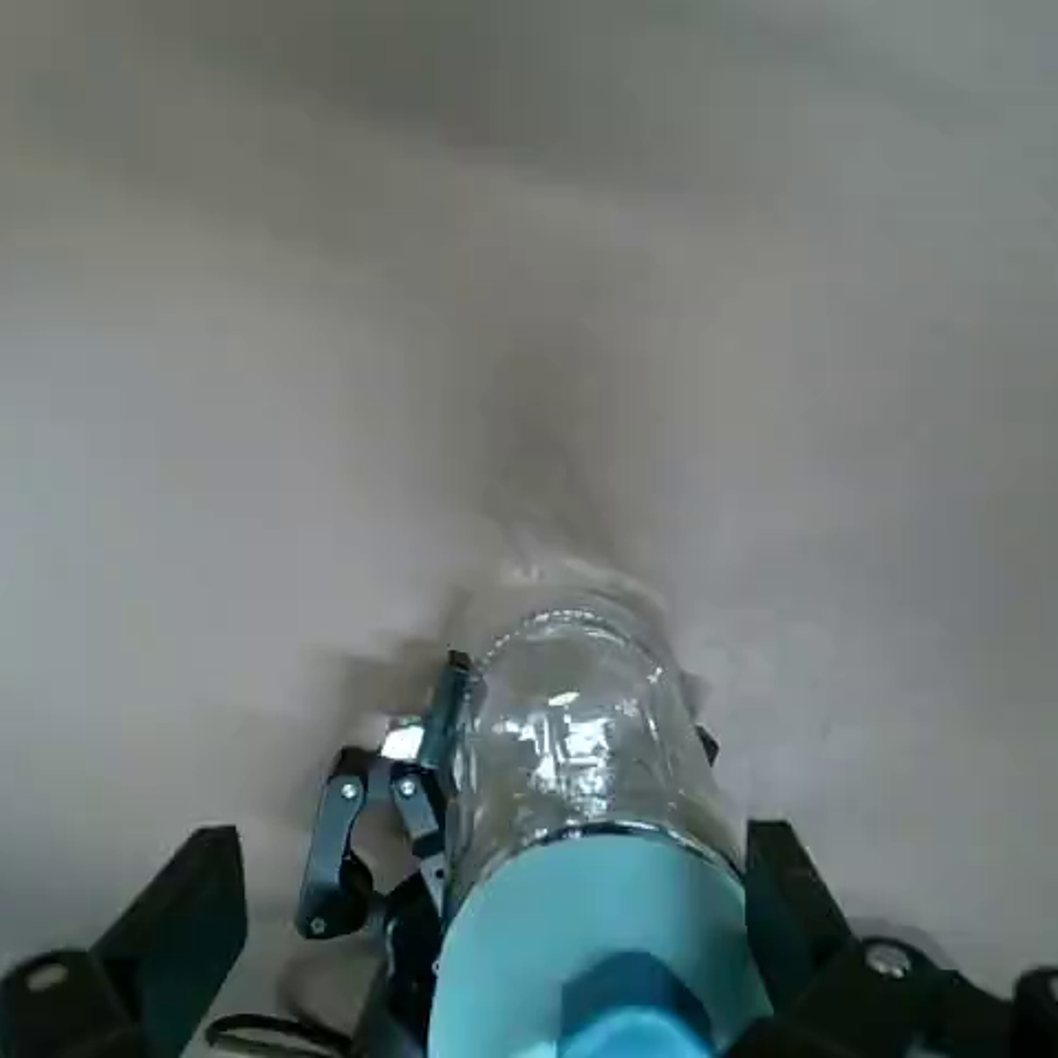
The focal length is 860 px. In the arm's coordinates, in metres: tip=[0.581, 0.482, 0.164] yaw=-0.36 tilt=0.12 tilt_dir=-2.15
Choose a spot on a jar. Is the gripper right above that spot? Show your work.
Jar: pixel (567, 739)
Spot straight below the gripper: (536, 585)
Gap right in the image ≈ 0.012 m
Gap up in the image ≈ -0.004 m
Image right, in the arm's axes = (cos(yaw), sin(yaw)) = (cos(-0.36), sin(-0.36)) = (0.936, -0.352)
Image up, in the arm's axes = (-sin(yaw), cos(yaw)) = (0.352, 0.936)
Move = gap right × image right + gap up × image up = 0.012 × (0.936, -0.352) + (-0.004) × (0.352, 0.936) = (0.010, -0.008) m
Goal = tip + move = (0.581, 0.482) + (0.010, -0.008) = (0.591, 0.474) m
Length of the move = √(0.010² + (-0.008)²) = 0.013 m
Lined up (within 0.02 m)? 0.013 < 0.02, so yes
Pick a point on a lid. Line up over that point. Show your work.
Lid: pixel (589, 951)
Spot straight below the gripper: (536, 585)
Gap right in the image ≈ 0.016 m
Gap up in the image ≈ -0.008 m
Image right, in the arm's axes = (cos(yaw), sin(yaw)) = (cos(-0.36), sin(-0.36)) = (0.936, -0.352)
Image up, in the arm's axes = (-sin(yaw), cos(yaw)) = (0.352, 0.936)
Move = gap right × image right + gap up × image up = 0.016 × (0.936, -0.352) + (-0.008) × (0.352, 0.936) = (0.012, -0.013) m
Goal = tip + move = (0.581, 0.482) + (0.012, -0.013) = (0.593, 0.469) m
Length of the move = √(0.012² + (-0.013)²) = 0.018 m
Lined up before the move (within 0.02 m)? 0.018 < 0.02, so yes
